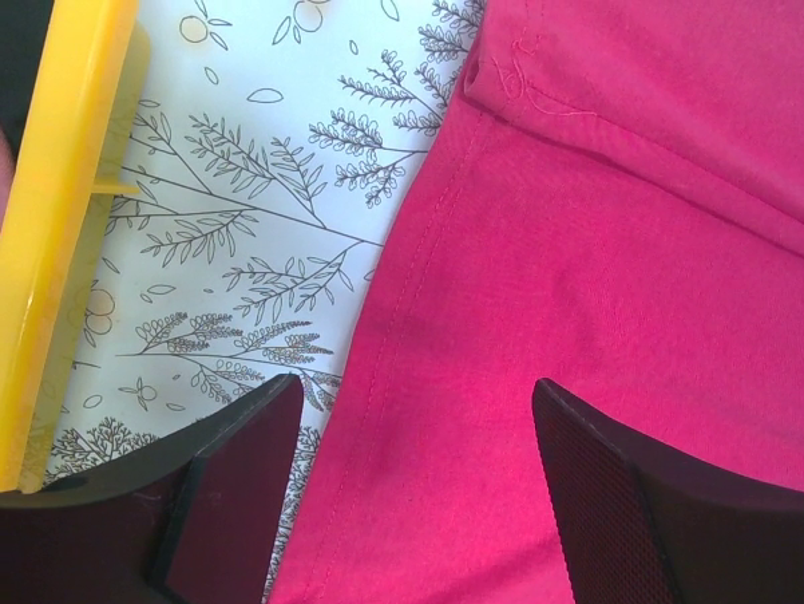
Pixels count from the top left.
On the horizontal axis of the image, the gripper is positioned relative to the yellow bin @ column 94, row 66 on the right.
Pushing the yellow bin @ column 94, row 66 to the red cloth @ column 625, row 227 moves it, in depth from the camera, farther
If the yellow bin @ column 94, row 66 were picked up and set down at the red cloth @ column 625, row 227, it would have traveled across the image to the right.
